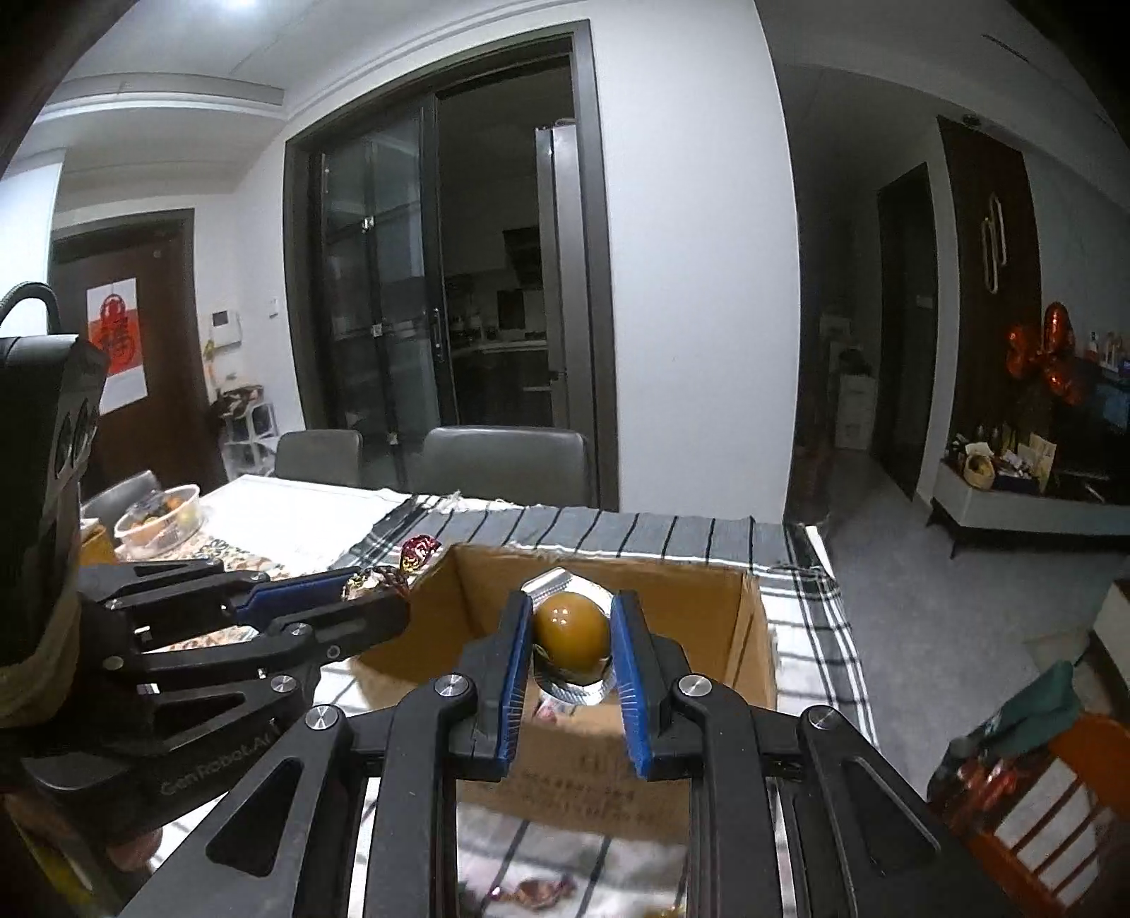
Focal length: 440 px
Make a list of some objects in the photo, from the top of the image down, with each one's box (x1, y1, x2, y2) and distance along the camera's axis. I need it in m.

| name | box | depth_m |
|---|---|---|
| white intercom | [211, 309, 242, 348] | 1.739 |
| dark gray chair | [415, 426, 592, 506] | 0.801 |
| dark gray chair | [274, 429, 362, 487] | 0.925 |
| plaid tablecloth | [161, 498, 876, 918] | 0.364 |
| cardboard box | [355, 544, 775, 842] | 0.192 |

